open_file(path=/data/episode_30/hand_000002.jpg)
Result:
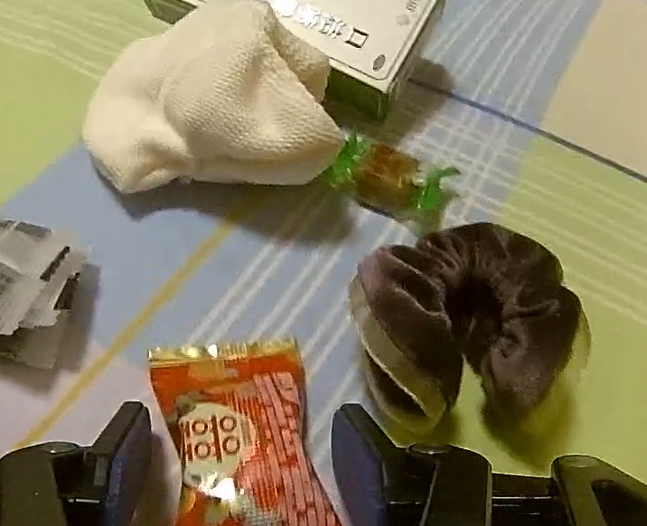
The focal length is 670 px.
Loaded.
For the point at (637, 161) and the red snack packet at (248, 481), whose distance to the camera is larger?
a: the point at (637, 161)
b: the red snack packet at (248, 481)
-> a
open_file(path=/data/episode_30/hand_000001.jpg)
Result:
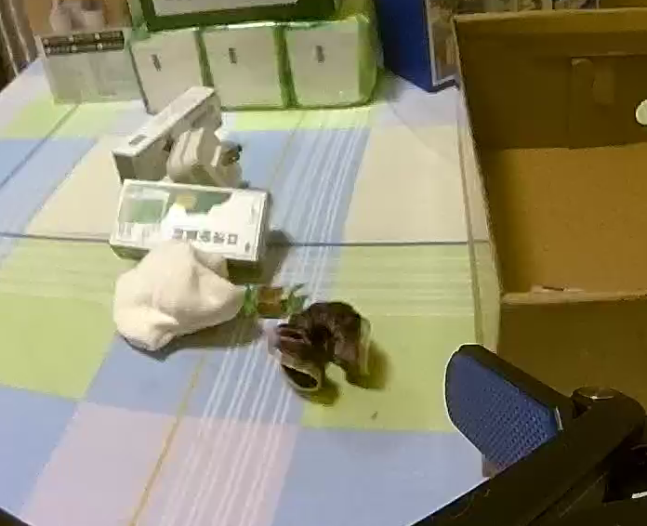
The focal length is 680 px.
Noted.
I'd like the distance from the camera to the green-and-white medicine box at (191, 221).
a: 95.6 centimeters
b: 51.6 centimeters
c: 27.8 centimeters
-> b
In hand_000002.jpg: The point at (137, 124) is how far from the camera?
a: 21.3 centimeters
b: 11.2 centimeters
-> a
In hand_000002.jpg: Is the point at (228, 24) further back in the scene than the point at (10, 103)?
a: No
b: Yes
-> a
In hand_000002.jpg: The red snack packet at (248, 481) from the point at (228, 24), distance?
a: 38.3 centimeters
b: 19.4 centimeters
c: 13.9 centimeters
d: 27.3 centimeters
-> c
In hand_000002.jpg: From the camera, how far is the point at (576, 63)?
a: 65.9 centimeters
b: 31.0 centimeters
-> b
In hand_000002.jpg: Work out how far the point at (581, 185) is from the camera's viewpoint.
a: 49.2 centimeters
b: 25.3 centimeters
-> b
